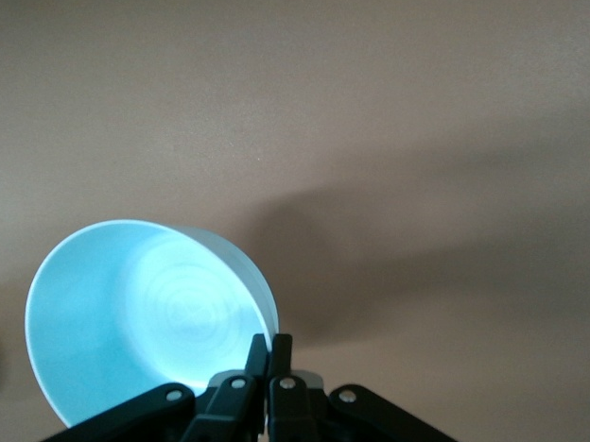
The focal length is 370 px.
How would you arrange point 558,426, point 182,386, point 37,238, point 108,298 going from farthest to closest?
1. point 37,238
2. point 558,426
3. point 108,298
4. point 182,386

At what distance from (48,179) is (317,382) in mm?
284

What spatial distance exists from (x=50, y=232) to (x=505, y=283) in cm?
36.0

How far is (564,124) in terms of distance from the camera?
0.756ft

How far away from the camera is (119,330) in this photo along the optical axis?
196 mm

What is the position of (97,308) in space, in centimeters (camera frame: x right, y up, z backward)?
(-10.2, -4.5, -18.8)

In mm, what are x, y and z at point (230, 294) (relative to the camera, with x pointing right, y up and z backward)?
(-34, -38, -191)

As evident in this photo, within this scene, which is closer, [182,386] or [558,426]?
[182,386]

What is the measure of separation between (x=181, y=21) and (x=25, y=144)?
163mm

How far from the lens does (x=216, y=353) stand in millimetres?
197

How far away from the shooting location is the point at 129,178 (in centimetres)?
28.7

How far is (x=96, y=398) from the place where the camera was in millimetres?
174

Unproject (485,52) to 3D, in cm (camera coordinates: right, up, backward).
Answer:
(12.1, 10.7, -23.0)

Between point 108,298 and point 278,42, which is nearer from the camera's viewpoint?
point 108,298

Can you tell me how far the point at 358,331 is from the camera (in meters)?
0.280

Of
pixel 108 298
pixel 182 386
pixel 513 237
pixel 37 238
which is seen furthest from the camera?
pixel 37 238

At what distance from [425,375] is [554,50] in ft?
0.784

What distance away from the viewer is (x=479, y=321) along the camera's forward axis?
0.263m

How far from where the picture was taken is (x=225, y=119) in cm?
26.6

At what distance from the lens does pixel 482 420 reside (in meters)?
0.278

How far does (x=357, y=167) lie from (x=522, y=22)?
0.133 meters

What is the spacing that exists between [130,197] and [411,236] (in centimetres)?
21.8
